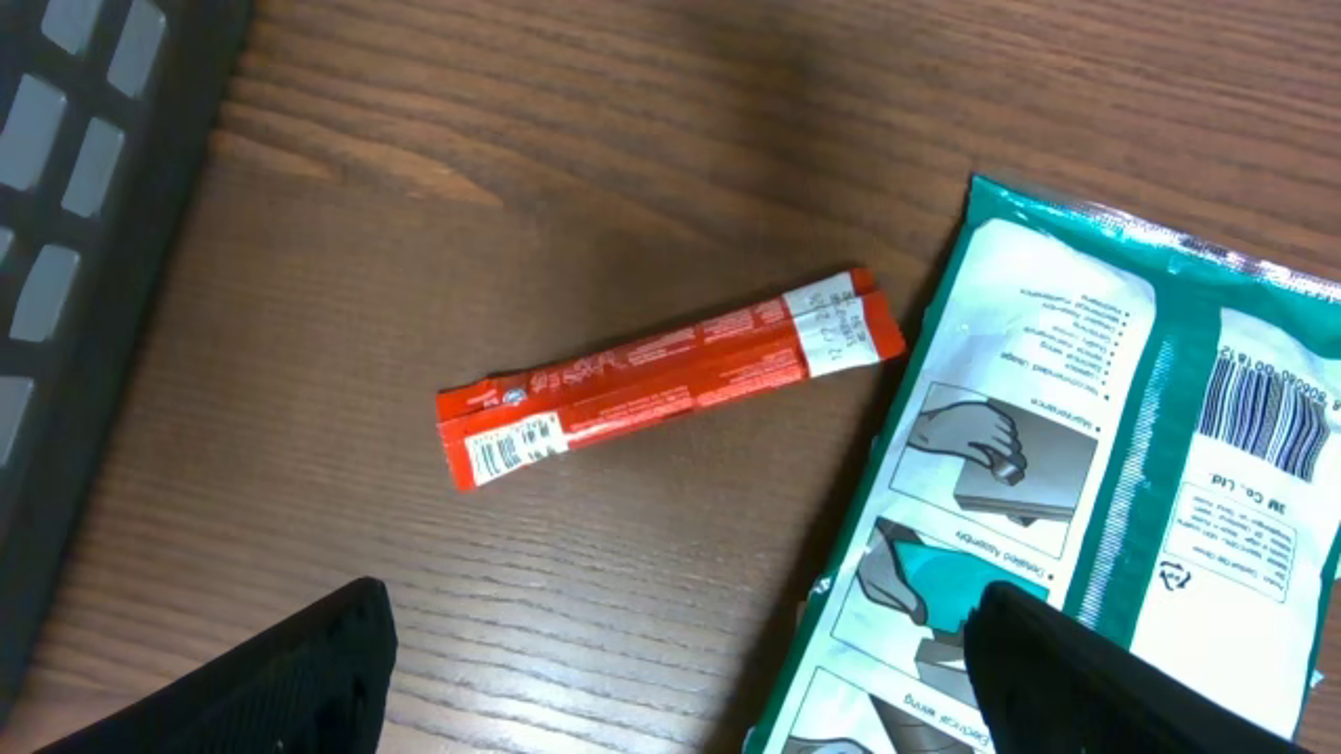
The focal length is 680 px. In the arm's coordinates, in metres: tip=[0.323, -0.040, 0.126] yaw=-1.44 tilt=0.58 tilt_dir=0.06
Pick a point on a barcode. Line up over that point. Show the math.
Barcode: at (1264, 415)
Going straight down, the gripper lands at: (651, 525)
Gap right in the picture ~ 0.182 m
Gap up in the picture ~ 0.038 m
Picture right, in the arm's axes = (cos(yaw), sin(yaw)) = (cos(-1.44), sin(-1.44)) = (0.130, -0.991)
Picture up, in the arm's axes = (-sin(yaw), cos(yaw)) = (0.991, 0.130)
Move = gap right * picture right + gap up * picture up = 0.182 * (0.130, -0.991) + 0.038 * (0.991, 0.130) = (0.061, -0.175) m
Goal = tip + move = (0.323, -0.040) + (0.061, -0.175) = (0.384, -0.215) m
Length of the move = sqrt(0.061**2 + (-0.175)**2) = 0.185 m
Lined up before moving (within 0.02 m)? 0.185 >= 0.02, so no
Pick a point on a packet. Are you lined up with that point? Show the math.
Packet: at (518, 417)
Going straight down, the gripper lands at: (651, 525)
Gap right in the picture ~ -0.045 m
Gap up in the picture ~ 0.035 m
Picture right, in the arm's axes = (cos(yaw), sin(yaw)) = (cos(-1.44), sin(-1.44)) = (0.130, -0.991)
Picture up, in the arm's axes = (-sin(yaw), cos(yaw)) = (0.991, 0.130)
Move = gap right * picture right + gap up * picture up = -0.045 * (0.130, -0.991) + 0.035 * (0.991, 0.130) = (0.029, 0.049) m
Goal = tip + move = (0.323, -0.040) + (0.029, 0.049) = (0.352, 0.009) m
Length of the move = sqrt(0.029**2 + 0.049**2) = 0.057 m
Lined up (within 0.02 m)? 0.057 >= 0.02, so no
